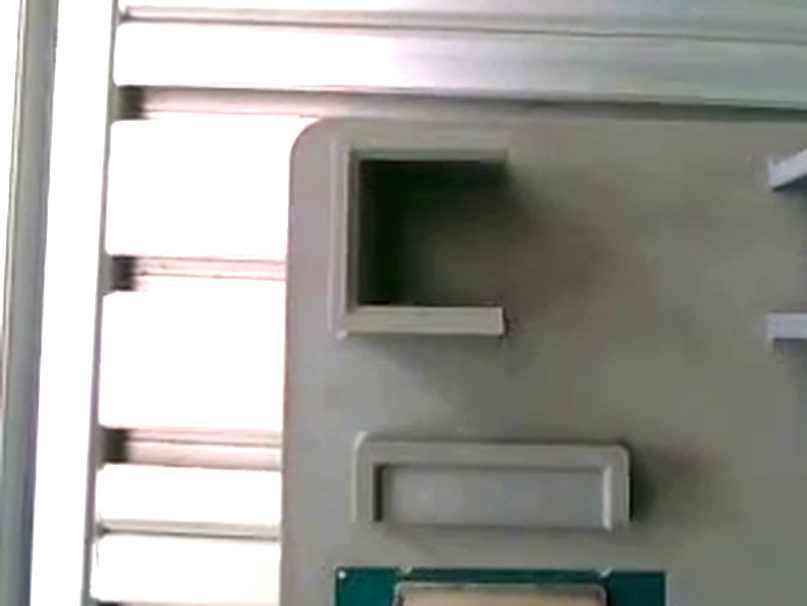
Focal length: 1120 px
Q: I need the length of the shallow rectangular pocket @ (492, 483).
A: 57 millimeters.
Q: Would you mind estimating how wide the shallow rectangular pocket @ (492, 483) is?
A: 19 millimeters.
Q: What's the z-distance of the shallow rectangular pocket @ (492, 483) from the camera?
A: 238 millimeters.
